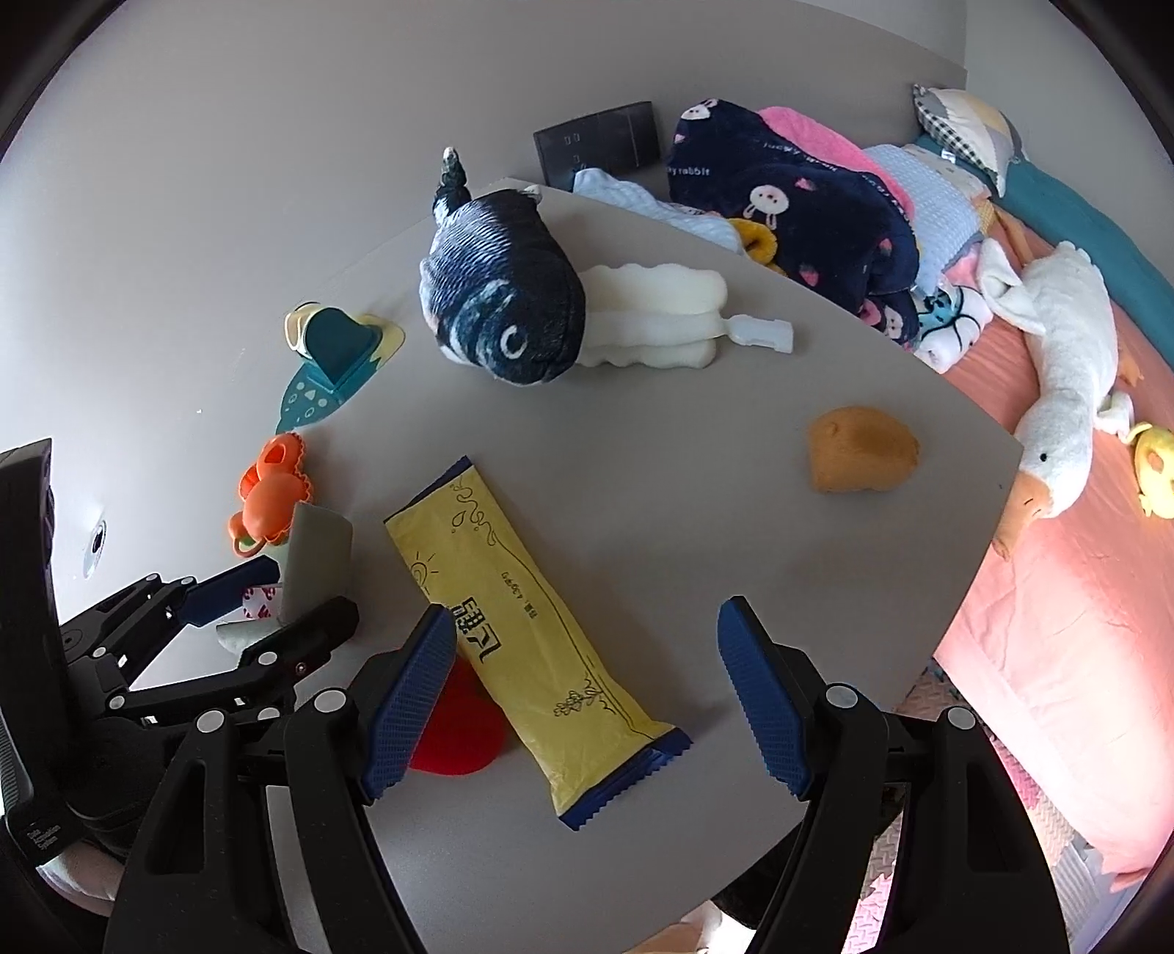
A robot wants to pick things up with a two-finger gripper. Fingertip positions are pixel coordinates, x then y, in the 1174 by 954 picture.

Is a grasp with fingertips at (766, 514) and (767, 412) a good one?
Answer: No

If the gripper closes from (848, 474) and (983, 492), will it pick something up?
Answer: No

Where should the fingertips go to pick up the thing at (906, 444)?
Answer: [[772, 462], [926, 471]]

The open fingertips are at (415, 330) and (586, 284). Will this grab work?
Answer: Yes

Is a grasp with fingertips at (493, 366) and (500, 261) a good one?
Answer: No

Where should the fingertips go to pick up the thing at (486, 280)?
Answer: [[410, 311], [575, 258]]

